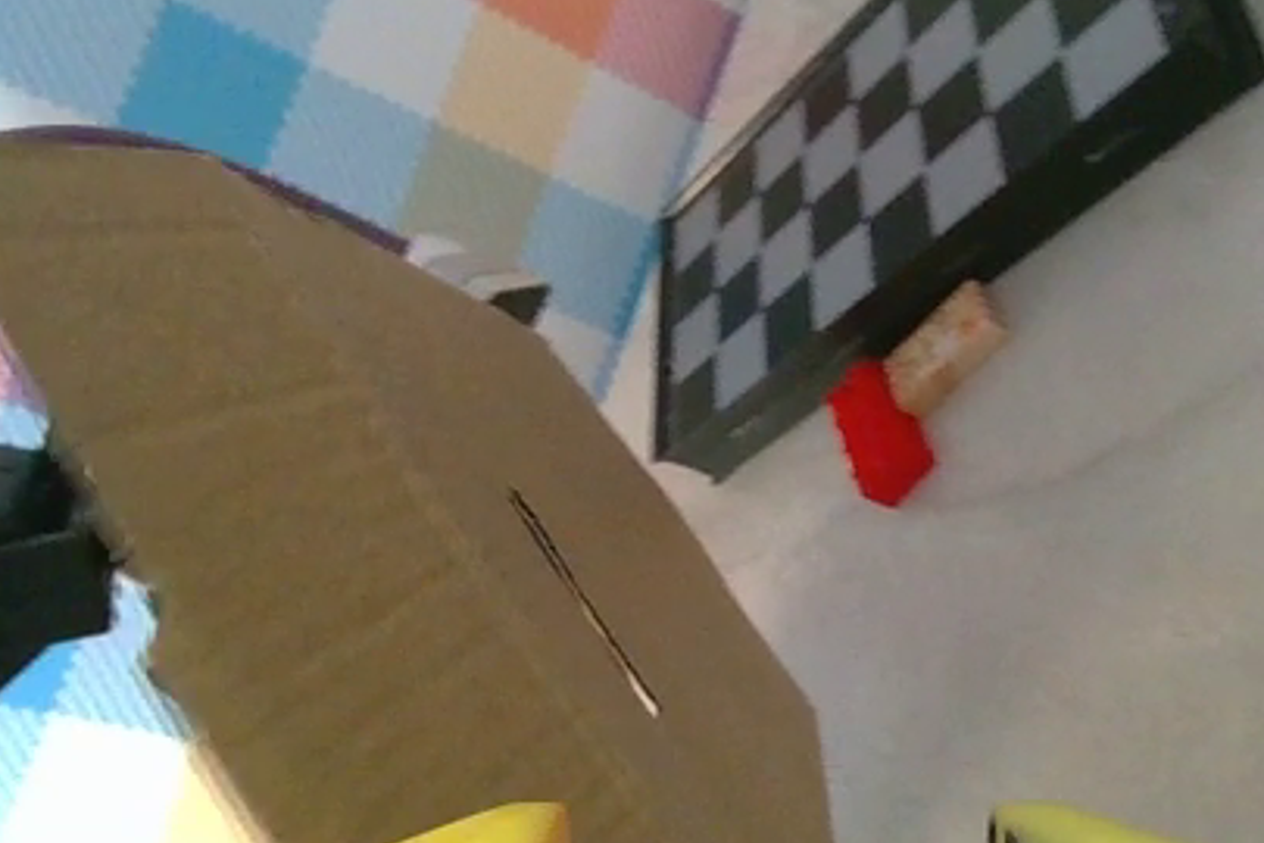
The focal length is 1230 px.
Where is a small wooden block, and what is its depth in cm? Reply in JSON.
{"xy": [940, 354], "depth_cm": 52.9}
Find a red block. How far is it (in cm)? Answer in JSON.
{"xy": [884, 444], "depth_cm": 53.2}
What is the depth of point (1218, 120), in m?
0.461
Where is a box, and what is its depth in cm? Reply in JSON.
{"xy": [441, 610], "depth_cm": 12.7}
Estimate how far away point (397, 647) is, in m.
0.121
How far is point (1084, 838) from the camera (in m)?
0.083
